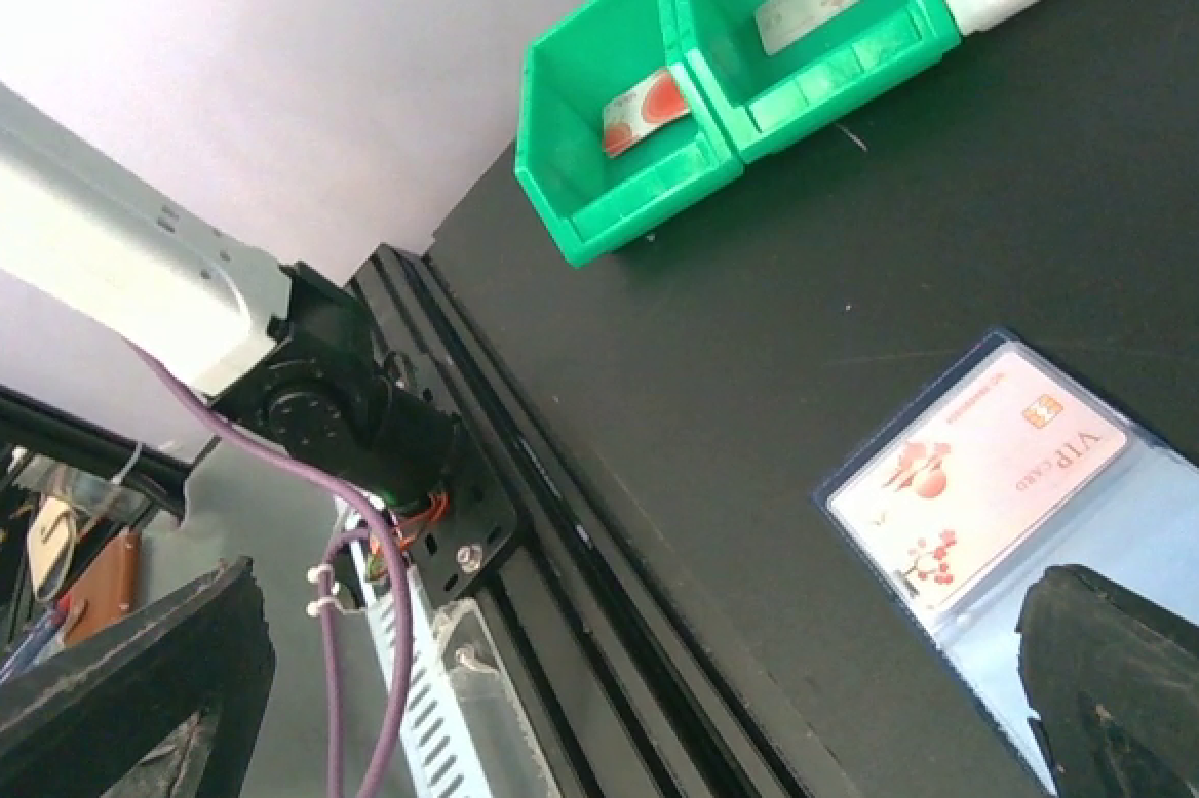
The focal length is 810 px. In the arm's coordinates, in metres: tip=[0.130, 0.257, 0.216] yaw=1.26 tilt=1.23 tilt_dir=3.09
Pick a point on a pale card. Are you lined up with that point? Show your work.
Pale card: pixel (1011, 442)
Going straight down, the gripper lands: below the image
Offset right in the image ≈ 0.018 m
Offset up in the image ≈ 0.117 m
Image right, in the arm's axes = (cos(yaw), sin(yaw)) = (cos(1.26), sin(1.26)) = (0.306, 0.952)
Image up, in the arm's axes = (-sin(yaw), cos(yaw)) = (-0.952, 0.306)
Move = offset right * image right + offset up * image up = 0.018 * (0.306, 0.952) + 0.117 * (-0.952, 0.306) = (-0.106, 0.053) m
Target = tip + move = (0.130, 0.257) + (-0.106, 0.053) = (0.024, 0.310) m
Length of the move = sqrt((-0.106)^2 + 0.053^2) = 0.119 m
Lined up (within 0.02 m)? 0.119 >= 0.02, so no
